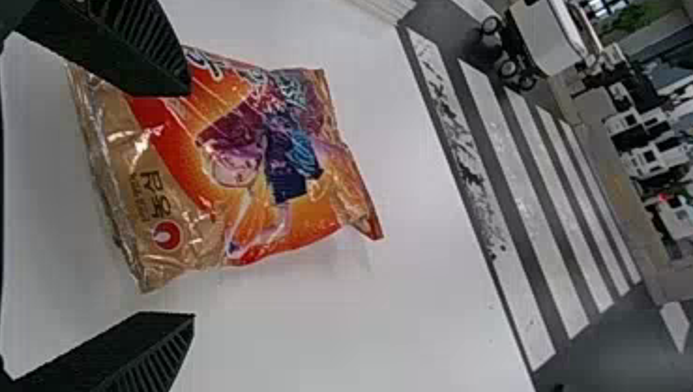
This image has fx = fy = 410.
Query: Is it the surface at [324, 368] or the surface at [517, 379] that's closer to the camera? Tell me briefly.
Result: The surface at [324, 368] is closer.
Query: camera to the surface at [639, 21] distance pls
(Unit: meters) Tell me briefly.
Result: I'd say 11.32 m.
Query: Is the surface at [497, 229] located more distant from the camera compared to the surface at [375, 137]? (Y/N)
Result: Y
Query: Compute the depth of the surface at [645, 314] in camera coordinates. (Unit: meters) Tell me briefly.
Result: Its depth is about 4.54 m.
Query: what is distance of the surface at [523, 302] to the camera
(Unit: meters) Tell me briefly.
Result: Its depth is about 2.38 m.
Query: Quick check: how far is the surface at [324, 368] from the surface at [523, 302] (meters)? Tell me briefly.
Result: Roughly 2.39 m in a straight line.
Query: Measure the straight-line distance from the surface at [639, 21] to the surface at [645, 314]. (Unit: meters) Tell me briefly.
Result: ~10.33 m
